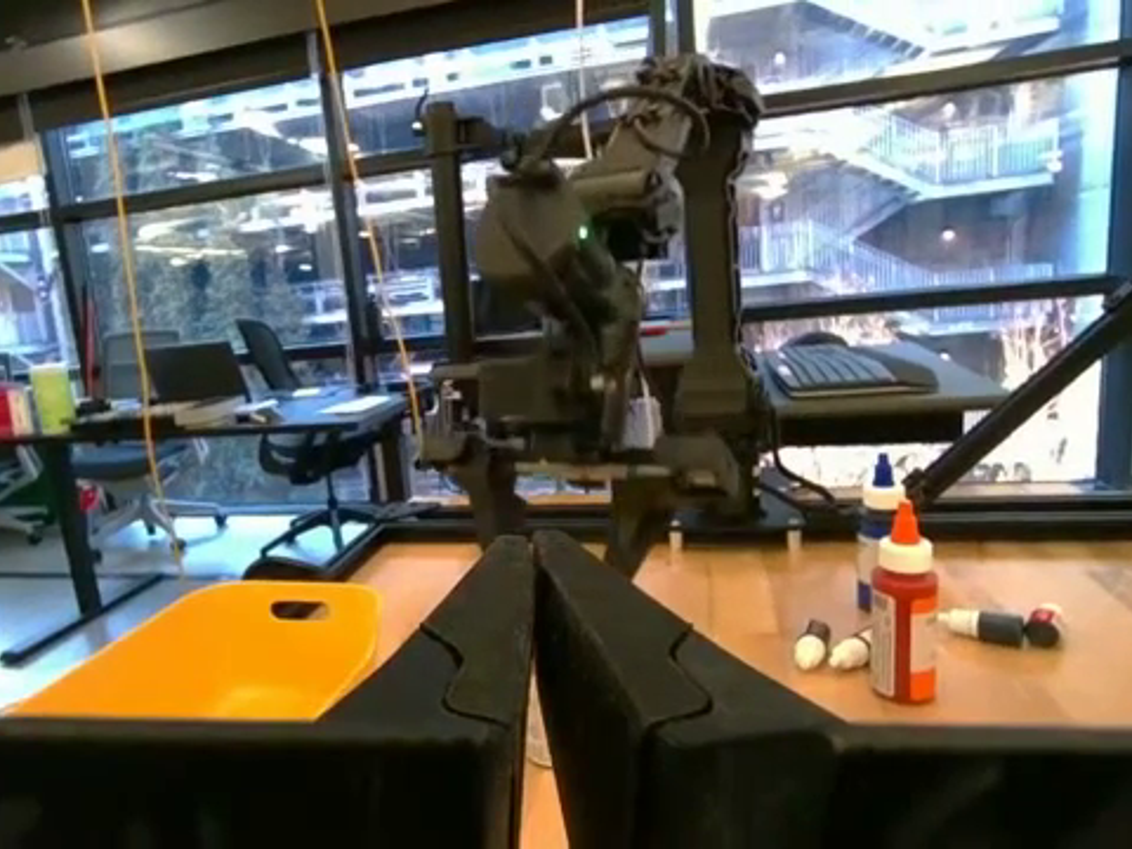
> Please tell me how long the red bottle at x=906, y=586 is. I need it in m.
~0.117 m
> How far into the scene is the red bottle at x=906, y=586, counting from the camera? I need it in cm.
~43.4 cm
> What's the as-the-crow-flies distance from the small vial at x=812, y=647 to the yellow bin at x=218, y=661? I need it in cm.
~39.4 cm
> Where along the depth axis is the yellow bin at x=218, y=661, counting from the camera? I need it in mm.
~510 mm
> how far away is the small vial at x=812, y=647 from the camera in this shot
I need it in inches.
~19.7 in
